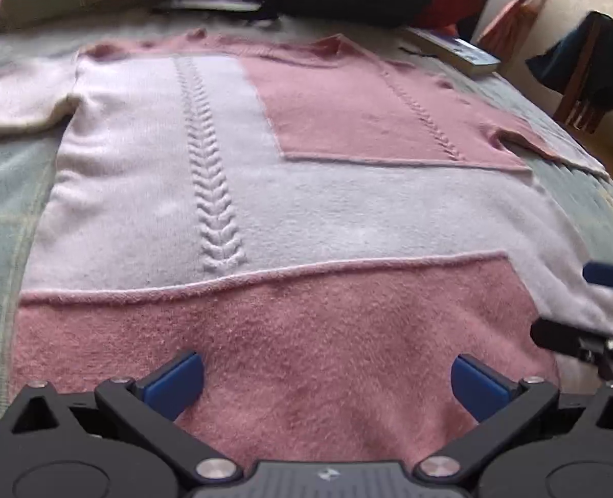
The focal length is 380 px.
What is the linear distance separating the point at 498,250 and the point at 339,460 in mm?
191

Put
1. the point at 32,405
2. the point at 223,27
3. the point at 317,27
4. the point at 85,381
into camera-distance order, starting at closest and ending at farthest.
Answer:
the point at 32,405, the point at 85,381, the point at 223,27, the point at 317,27

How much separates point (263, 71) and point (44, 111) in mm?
211

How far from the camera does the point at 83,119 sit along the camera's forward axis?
22.3 cm

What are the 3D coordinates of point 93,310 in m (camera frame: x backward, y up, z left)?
(-0.143, -0.025, 0.091)

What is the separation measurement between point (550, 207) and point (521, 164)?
63 millimetres

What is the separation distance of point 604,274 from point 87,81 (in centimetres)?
43.8

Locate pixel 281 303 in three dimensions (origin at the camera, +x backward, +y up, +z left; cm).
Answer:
(-17.2, -2.5, 1.1)

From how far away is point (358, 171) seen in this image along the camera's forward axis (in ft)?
0.884

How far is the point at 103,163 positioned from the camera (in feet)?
0.674

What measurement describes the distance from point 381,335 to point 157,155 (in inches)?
6.74

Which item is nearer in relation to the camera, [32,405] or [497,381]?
[32,405]

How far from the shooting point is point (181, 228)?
18.7cm

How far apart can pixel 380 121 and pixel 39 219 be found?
0.287 meters

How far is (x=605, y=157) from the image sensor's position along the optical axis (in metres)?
1.067

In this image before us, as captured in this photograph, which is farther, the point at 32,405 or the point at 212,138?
the point at 212,138

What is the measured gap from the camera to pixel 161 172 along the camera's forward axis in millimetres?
215

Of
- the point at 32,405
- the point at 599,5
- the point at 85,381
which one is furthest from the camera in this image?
the point at 599,5

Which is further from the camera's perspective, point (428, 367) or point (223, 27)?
point (223, 27)

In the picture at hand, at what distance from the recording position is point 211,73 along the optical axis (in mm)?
322

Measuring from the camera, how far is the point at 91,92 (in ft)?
0.826

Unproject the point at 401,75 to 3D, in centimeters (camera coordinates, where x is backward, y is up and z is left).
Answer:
(-46.1, 23.3, -12.3)

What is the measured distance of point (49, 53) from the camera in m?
0.321
